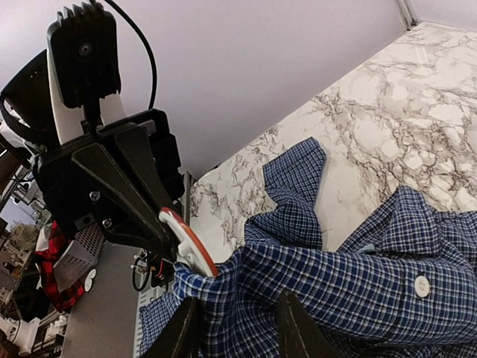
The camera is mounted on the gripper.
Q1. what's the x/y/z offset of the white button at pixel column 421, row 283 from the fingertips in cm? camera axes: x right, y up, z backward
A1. 10.8, -1.0, -1.9

